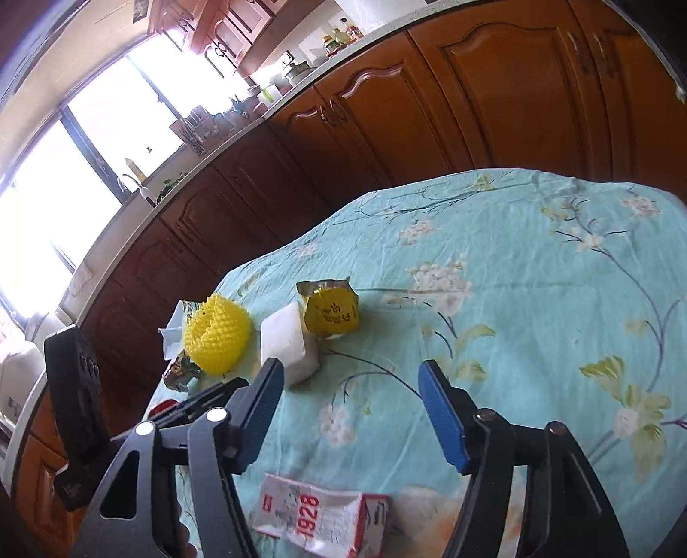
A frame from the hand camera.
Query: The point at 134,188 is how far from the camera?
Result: about 109.0 cm
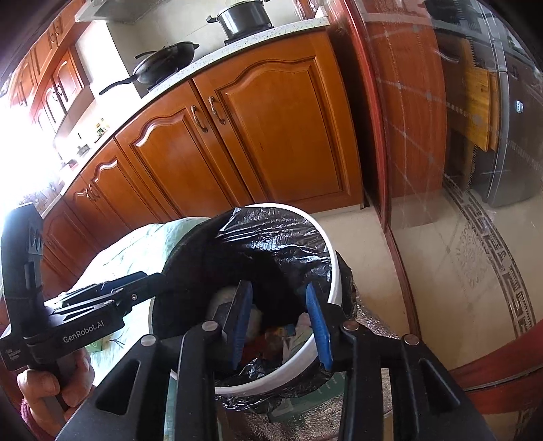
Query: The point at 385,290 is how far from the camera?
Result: about 60.3 cm
